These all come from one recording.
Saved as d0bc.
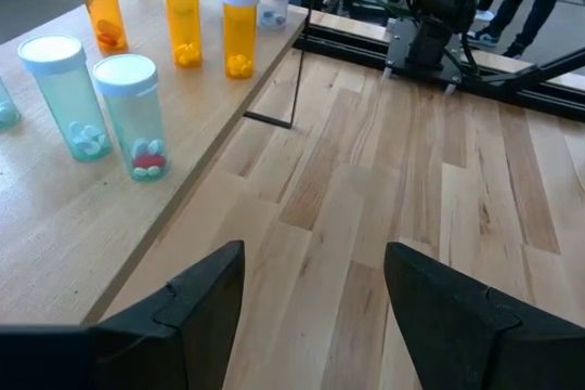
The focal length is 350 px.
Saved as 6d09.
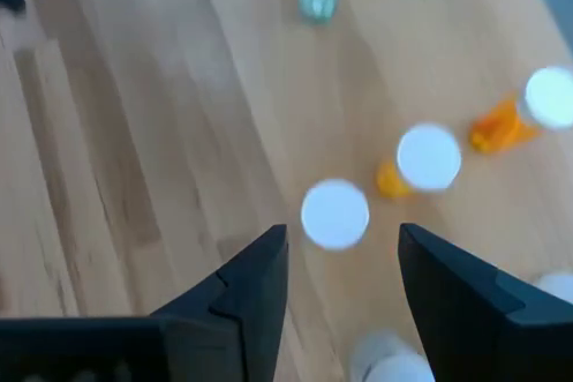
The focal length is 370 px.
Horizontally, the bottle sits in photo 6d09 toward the right.
